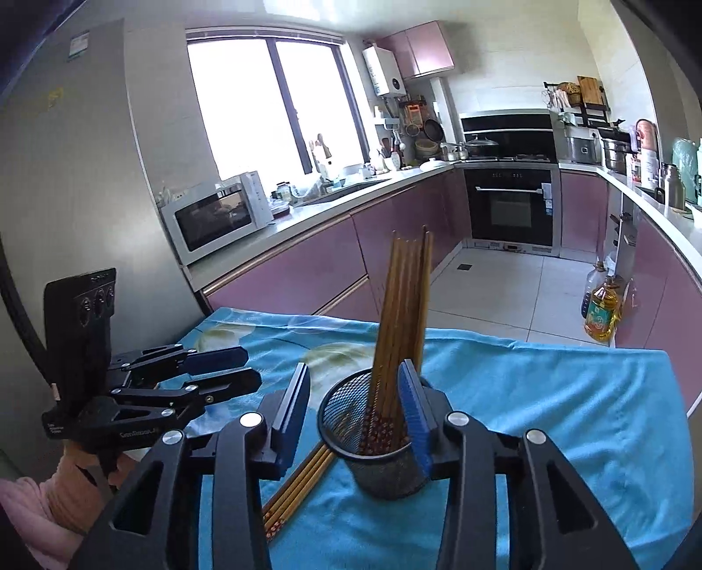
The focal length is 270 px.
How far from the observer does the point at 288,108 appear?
1.51 meters

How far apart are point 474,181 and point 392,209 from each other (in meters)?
1.08

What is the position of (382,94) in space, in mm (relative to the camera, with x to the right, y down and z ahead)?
(276, -1916, 1914)

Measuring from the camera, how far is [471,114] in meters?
1.92

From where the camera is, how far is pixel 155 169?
3.016ft

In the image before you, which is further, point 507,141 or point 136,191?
point 507,141

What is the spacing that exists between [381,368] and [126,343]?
0.66 meters

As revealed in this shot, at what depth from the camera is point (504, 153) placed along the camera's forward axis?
187.3 cm

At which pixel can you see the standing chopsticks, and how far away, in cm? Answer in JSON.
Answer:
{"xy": [404, 298], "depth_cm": 20.6}

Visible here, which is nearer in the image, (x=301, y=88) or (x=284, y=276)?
(x=284, y=276)

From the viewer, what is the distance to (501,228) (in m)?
2.02

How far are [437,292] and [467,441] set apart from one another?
187.5cm

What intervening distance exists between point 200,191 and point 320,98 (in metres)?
1.57

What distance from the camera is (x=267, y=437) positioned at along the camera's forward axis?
77mm

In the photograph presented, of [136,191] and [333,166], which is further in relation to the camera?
[333,166]

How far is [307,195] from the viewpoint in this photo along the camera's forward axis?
1556mm

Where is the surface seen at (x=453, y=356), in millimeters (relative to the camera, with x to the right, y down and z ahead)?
(132, 69, 329)

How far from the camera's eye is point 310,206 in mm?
1318
